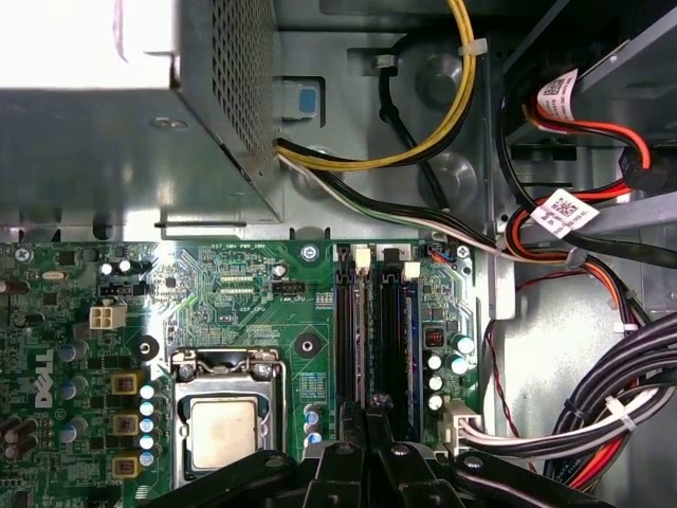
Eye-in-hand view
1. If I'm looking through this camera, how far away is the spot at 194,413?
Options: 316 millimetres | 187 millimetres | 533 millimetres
187 millimetres
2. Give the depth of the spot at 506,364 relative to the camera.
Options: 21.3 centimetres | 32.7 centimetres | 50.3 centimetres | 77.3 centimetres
21.3 centimetres
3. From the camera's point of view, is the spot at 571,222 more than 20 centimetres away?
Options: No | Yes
No
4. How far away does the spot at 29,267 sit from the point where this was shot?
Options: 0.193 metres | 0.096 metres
0.193 metres
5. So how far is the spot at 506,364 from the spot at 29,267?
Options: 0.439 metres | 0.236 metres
0.236 metres
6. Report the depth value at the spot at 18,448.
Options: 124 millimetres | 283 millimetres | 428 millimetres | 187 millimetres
187 millimetres
